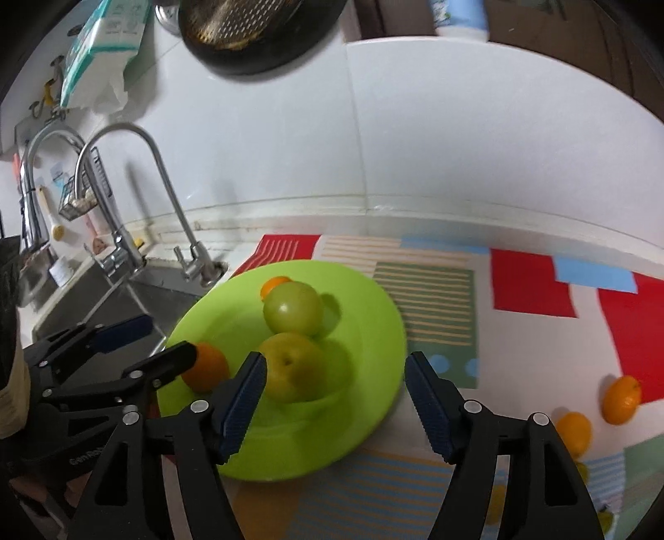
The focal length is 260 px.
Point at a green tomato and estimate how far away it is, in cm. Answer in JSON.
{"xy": [294, 306], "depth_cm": 18.9}
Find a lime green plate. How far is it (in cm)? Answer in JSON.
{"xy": [289, 441], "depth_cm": 14.0}
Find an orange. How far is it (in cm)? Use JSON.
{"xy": [211, 370], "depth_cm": 16.9}
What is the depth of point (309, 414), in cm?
15.9
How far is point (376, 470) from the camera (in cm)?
12.8
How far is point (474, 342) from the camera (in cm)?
18.5
